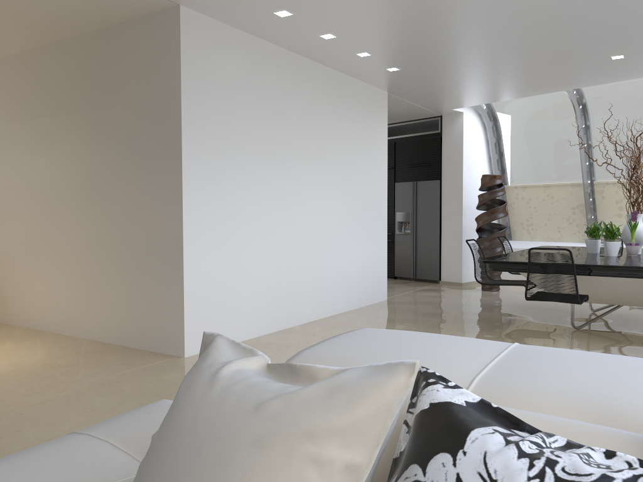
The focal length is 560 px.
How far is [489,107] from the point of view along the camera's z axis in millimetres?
9609

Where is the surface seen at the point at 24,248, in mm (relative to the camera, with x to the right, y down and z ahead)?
(-3146, 83, 5905)

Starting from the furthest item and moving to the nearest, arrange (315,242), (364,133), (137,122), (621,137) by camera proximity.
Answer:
1. (621,137)
2. (364,133)
3. (315,242)
4. (137,122)

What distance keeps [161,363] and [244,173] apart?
6.14 ft

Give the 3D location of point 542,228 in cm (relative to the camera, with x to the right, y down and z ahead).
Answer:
(387, -23, 973)

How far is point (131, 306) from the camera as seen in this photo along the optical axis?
500 centimetres

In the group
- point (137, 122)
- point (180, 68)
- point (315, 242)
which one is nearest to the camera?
point (180, 68)

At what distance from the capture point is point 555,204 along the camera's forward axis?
9.44 m

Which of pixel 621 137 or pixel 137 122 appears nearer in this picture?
pixel 137 122

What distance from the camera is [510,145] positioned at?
9757 millimetres

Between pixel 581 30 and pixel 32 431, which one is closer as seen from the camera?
pixel 32 431

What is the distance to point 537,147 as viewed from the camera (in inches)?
371

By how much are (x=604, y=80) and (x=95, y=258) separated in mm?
6424

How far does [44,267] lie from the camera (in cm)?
572

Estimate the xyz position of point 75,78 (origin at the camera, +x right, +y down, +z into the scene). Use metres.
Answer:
(-2.35, -1.56, 5.32)

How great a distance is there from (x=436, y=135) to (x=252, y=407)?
9.24 metres

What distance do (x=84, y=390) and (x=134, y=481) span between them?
3167 mm

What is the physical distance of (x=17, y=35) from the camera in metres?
5.28

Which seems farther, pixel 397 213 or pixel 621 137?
pixel 397 213

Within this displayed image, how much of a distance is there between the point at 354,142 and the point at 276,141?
63.5 inches

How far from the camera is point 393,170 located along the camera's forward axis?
34.0 feet

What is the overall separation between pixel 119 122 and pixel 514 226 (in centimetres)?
742

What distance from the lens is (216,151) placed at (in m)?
4.92
